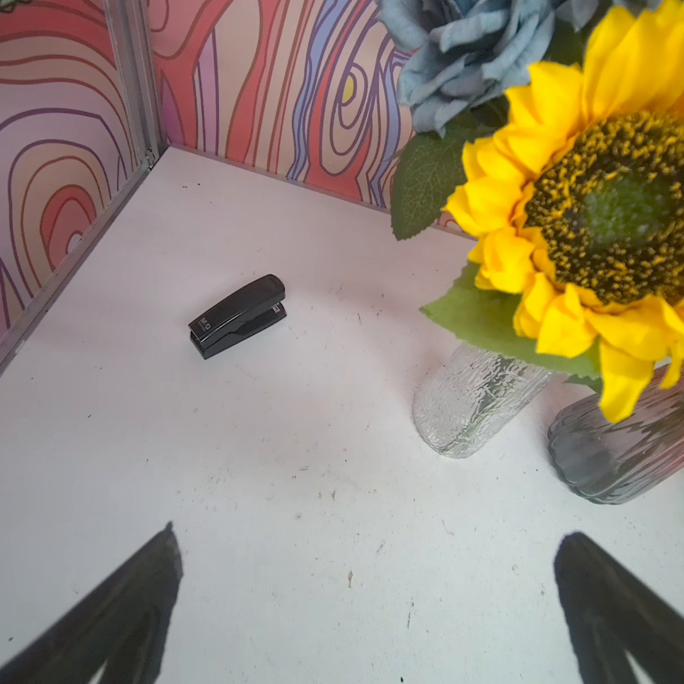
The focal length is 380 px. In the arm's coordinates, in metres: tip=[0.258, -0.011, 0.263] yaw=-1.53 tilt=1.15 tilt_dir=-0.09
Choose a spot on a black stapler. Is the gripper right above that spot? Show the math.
Black stapler: at (251, 309)
Going straight down, the gripper lands at: (270, 621)
Error right in the image: about -0.058 m
Error up in the image: about 0.240 m
Image right, in the arm's axes = (cos(yaw), sin(yaw)) = (cos(-1.53), sin(-1.53)) = (0.041, -0.999)
Image up, in the arm's axes = (-sin(yaw), cos(yaw)) = (0.999, 0.041)
Move = error right * image right + error up * image up = -0.058 * (0.041, -0.999) + 0.240 * (0.999, 0.041) = (0.237, 0.068) m
Target = tip + move = (0.258, -0.011) + (0.237, 0.068) = (0.495, 0.057) m
Distance to move = sqrt(0.237^2 + 0.068^2) = 0.247 m
Lined up (within 0.02 m)? 0.247 >= 0.02, so no
